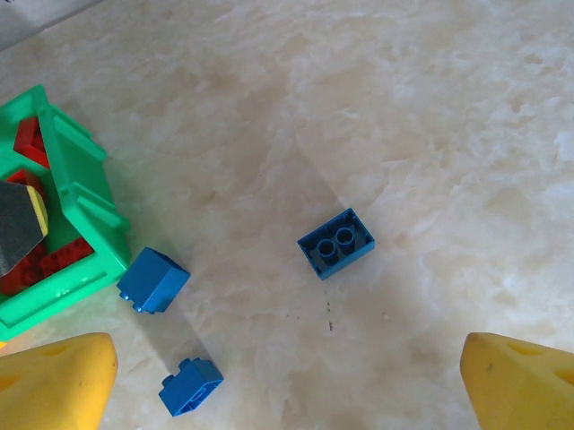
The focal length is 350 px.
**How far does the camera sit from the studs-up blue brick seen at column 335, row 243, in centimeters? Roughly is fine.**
27

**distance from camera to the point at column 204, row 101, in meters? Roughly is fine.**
0.36

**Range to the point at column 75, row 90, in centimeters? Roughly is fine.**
41

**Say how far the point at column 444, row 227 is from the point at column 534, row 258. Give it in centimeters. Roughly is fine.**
6

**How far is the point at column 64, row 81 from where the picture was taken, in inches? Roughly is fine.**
17

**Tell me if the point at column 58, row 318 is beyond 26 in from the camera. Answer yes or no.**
no

